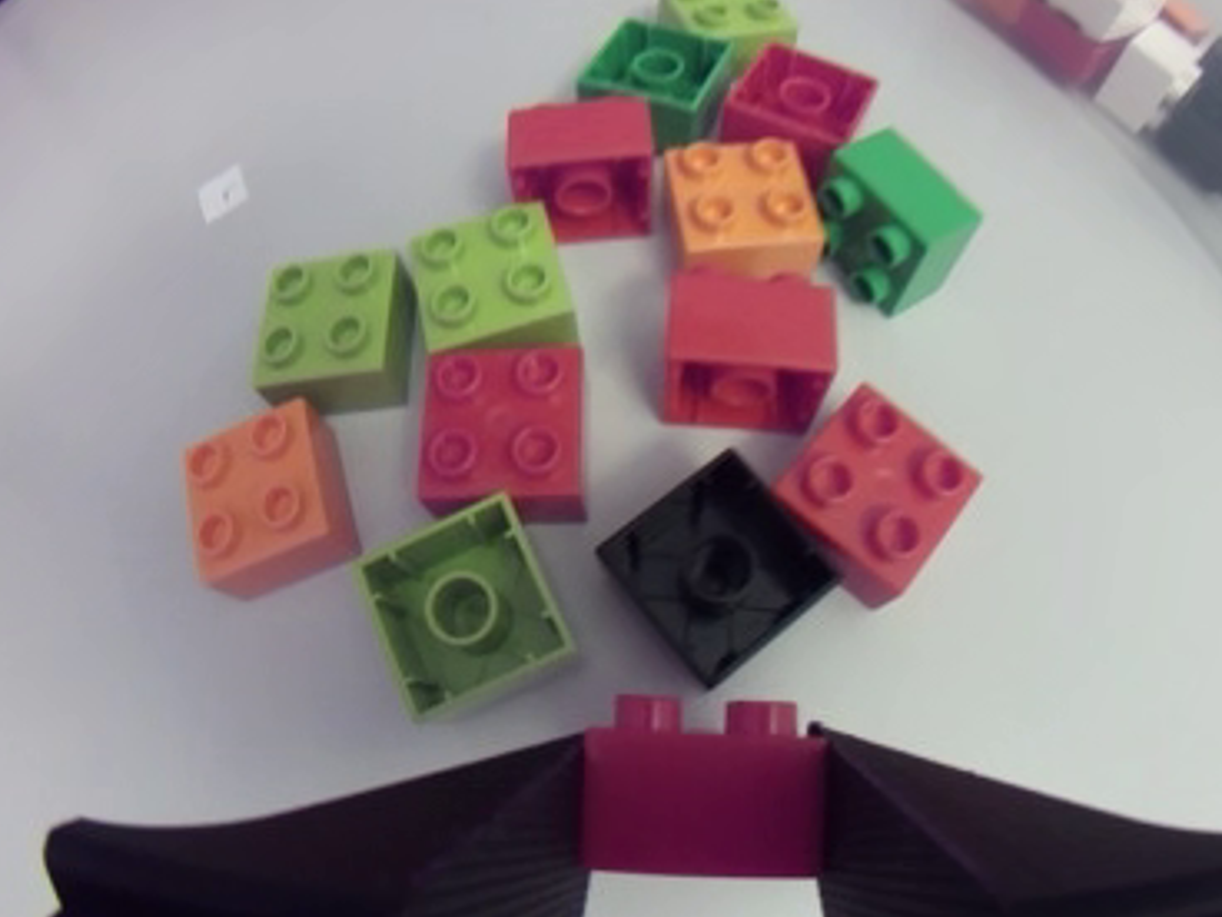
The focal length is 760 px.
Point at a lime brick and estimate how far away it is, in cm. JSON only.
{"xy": [469, 606], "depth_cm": 13.7}
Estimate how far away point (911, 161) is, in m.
0.149
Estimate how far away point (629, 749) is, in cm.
9.3
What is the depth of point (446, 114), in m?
0.181
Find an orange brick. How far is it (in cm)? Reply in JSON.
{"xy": [270, 500], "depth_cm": 13.1}
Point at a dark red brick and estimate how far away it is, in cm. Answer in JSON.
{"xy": [705, 782], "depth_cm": 9.3}
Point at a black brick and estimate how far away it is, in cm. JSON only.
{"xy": [718, 566], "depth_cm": 13.7}
